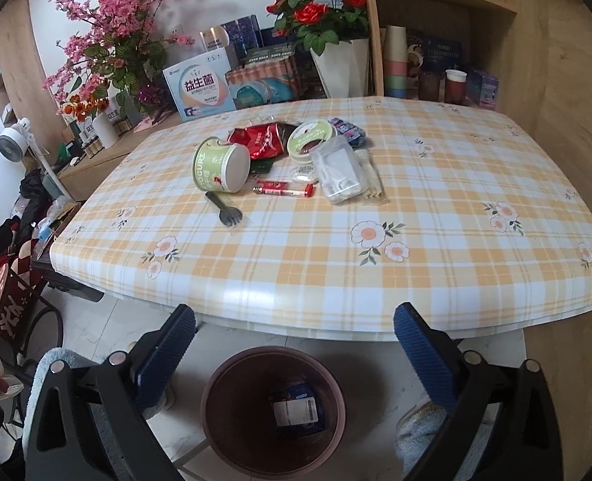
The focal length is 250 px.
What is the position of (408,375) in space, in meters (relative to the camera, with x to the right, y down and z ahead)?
(0.307, 0.370, 0.559)

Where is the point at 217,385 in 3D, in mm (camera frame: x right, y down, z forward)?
(-150, 278, 402)

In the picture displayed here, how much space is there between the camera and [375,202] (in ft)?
0.986

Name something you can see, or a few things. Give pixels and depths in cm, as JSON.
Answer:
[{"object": "brown bin", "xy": [273, 413], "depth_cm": 53.0}, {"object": "tipped green yogurt cup", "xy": [221, 165], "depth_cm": 31.1}, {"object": "checked worktop", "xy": [416, 205], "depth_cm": 28.6}, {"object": "blue packet", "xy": [298, 409], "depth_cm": 52.5}]

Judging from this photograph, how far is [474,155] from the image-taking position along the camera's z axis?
341 mm

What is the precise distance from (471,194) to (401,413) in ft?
1.844

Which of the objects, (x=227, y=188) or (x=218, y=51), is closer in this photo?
(x=227, y=188)

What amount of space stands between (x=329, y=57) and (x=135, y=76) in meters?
0.908

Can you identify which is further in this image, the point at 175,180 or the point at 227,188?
the point at 175,180

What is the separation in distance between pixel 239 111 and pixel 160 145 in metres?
0.251

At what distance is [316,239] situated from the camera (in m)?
0.278

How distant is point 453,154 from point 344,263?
30.0 cm

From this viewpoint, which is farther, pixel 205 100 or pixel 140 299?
pixel 205 100

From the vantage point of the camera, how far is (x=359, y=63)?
53.0 centimetres

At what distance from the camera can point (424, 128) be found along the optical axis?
0.420 meters

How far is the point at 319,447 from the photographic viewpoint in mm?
436

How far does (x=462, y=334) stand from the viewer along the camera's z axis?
0.194m

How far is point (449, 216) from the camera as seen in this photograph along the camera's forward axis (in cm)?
26.5
